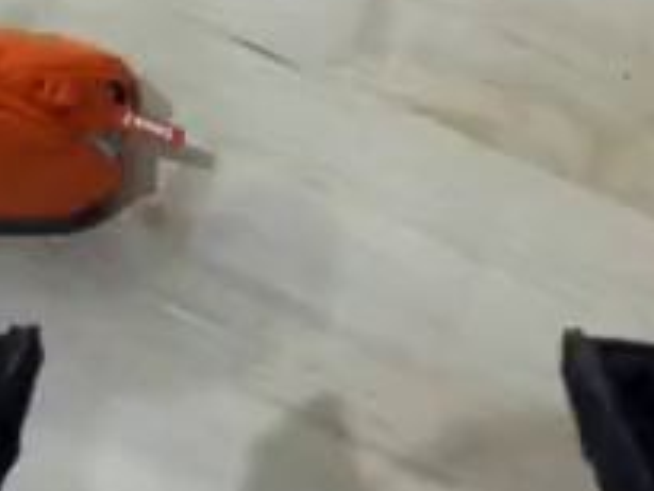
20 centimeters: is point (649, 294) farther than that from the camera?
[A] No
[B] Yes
B
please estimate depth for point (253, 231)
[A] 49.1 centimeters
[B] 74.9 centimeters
A
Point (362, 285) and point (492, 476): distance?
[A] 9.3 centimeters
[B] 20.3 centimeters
A
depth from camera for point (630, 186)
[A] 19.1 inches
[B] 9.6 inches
A
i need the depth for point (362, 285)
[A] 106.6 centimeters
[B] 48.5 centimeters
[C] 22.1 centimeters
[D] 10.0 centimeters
B
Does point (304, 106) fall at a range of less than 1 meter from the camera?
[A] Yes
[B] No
A
